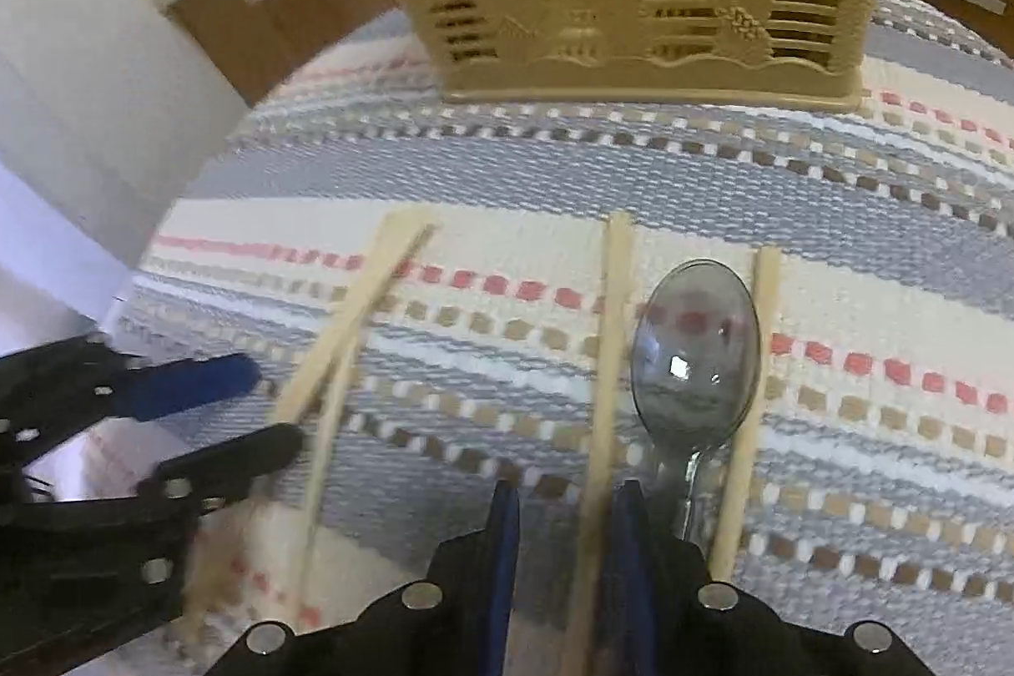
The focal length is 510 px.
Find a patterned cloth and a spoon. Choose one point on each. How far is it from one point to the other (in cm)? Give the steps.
Patterned cloth: pixel (991, 461), depth: about 11.4 cm
Spoon: pixel (694, 344), depth: about 13.3 cm
Offset across the image: about 9.9 cm
Depth offset = 13.3 - 11.4 = 1.9 cm
Distance = sqrt(offset across the image^2 + depth offset^2) = sqrt(9.9^2 + 1.9^2) = 10.1 cm
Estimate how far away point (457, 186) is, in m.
0.187
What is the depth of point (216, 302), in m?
0.201
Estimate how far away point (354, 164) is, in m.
0.207
